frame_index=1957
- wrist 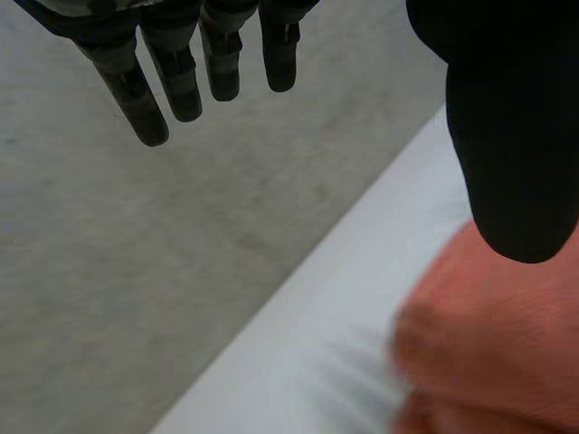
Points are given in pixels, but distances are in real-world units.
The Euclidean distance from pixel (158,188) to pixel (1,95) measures 27 cm.
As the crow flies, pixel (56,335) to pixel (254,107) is 52 cm.
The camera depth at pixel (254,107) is 70 cm.
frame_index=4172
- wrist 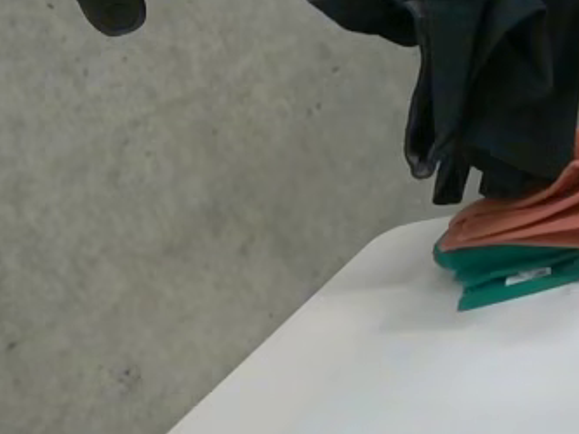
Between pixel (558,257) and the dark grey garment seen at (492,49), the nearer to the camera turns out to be the dark grey garment seen at (492,49).
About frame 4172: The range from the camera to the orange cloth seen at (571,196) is 57 cm.
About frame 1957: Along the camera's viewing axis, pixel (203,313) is 63 cm out.
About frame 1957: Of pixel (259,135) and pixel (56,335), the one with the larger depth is pixel (259,135).
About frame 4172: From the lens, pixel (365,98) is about 105 cm away.
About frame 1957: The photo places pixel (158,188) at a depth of 63 cm.
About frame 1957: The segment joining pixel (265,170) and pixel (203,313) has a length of 29 cm.
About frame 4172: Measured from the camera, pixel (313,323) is 82 cm away.
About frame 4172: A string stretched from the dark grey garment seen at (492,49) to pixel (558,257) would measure 22 cm.
